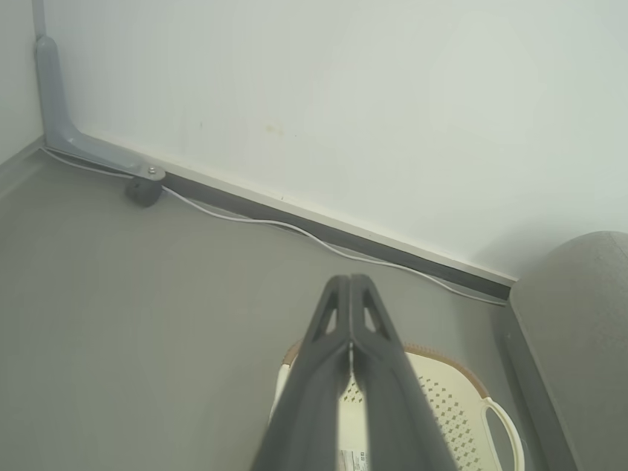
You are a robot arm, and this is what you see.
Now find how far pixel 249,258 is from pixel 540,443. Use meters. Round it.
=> about 0.64m
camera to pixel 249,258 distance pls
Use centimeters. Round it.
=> about 73cm
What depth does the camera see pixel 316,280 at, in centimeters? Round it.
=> about 73cm
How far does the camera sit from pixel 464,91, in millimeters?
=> about 600mm
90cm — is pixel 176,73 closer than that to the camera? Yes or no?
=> yes
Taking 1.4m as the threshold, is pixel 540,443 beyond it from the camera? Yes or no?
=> no
